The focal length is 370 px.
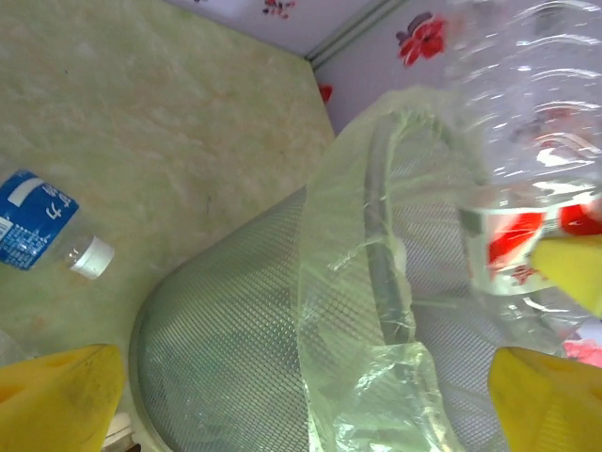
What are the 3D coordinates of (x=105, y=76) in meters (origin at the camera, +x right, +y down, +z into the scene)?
(-0.215, -0.164, 0.403)

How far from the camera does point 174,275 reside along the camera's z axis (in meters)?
0.34

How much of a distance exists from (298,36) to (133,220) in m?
0.54

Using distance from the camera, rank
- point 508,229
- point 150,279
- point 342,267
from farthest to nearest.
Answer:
point 150,279 → point 508,229 → point 342,267

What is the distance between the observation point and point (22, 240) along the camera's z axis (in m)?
0.25

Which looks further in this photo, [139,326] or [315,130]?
[315,130]

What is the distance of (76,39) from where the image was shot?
0.39 metres

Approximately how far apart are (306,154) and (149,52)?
29.0 cm

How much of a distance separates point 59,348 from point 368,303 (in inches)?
10.91

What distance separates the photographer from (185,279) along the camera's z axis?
0.975ft

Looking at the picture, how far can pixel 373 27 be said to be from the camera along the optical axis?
28.75 inches

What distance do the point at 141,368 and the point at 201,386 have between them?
0.10 m

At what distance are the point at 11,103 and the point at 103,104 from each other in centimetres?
8.3

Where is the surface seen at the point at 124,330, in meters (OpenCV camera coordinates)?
(-0.160, 0.095, 0.333)

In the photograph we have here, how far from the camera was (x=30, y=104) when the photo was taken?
33.5cm

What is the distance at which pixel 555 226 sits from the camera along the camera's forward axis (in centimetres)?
17.8

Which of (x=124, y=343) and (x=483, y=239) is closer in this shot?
(x=483, y=239)

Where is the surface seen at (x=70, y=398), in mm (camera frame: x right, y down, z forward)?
(-46, 34, 73)

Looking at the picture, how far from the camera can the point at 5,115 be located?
31.7 centimetres

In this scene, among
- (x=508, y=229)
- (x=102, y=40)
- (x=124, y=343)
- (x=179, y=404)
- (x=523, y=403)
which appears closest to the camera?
(x=523, y=403)

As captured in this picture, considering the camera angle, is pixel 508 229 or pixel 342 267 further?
pixel 508 229

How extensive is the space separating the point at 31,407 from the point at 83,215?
12.53 inches

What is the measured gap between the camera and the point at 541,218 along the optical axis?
0.17 metres
